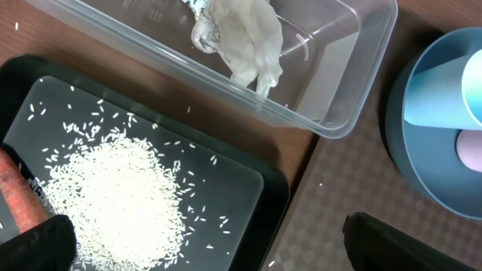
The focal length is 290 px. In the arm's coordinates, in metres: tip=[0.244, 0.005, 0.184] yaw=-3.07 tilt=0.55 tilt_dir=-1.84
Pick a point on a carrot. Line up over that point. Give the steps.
Carrot: pixel (26, 209)
Spot straight below the gripper: (167, 172)
Offset right in the picture ≈ -0.121 m
Offset up in the picture ≈ -0.029 m
Picture right, in the arm's axes = (cos(yaw), sin(yaw)) = (cos(-3.07), sin(-3.07)) = (-0.997, -0.072)
Picture up, in the arm's axes = (-sin(yaw), cos(yaw)) = (0.072, -0.997)
Move = offset right × picture right + offset up × picture up = -0.121 × (-0.997, -0.072) + (-0.029) × (0.072, -0.997) = (0.119, 0.038) m
Goal = tip + move = (0.244, 0.005) + (0.119, 0.038) = (0.363, 0.043) m
Length of the move = √(0.119² + 0.038²) = 0.125 m
Lined up to begin with (within 0.02 m)? 0.125 ≥ 0.02, so no
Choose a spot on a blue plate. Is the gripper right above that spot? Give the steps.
Blue plate: pixel (432, 168)
Spot straight below the gripper: (167, 172)
Offset right in the picture ≈ 0.311 m
Offset up in the picture ≈ 0.004 m
Picture right, in the arm's axes = (cos(yaw), sin(yaw)) = (cos(-3.07), sin(-3.07)) = (-0.997, -0.072)
Picture up, in the arm's axes = (-sin(yaw), cos(yaw)) = (0.072, -0.997)
Move = offset right × picture right + offset up × picture up = 0.311 × (-0.997, -0.072) + 0.004 × (0.072, -0.997) = (-0.310, -0.026) m
Goal = tip + move = (0.244, 0.005) + (-0.310, -0.026) = (-0.066, -0.021) m
Length of the move = √((-0.310)² + (-0.026)²) = 0.311 m
Lined up (within 0.02 m)? 0.311 ≥ 0.02, so no
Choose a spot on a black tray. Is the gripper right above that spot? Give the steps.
Black tray: pixel (243, 192)
Spot straight below the gripper: (167, 172)
Offset right in the picture ≈ 0.079 m
Offset up in the picture ≈ -0.021 m
Picture right, in the arm's axes = (cos(yaw), sin(yaw)) = (cos(-3.07), sin(-3.07)) = (-0.997, -0.072)
Picture up, in the arm's axes = (-sin(yaw), cos(yaw)) = (0.072, -0.997)
Move = offset right × picture right + offset up × picture up = 0.079 × (-0.997, -0.072) + (-0.021) × (0.072, -0.997) = (-0.080, 0.015) m
Goal = tip + move = (0.244, 0.005) + (-0.080, 0.015) = (0.164, 0.020) m
Length of the move = √((-0.080)² + 0.015²) = 0.081 m
Lined up (within 0.02 m)? 0.081 ≥ 0.02, so no
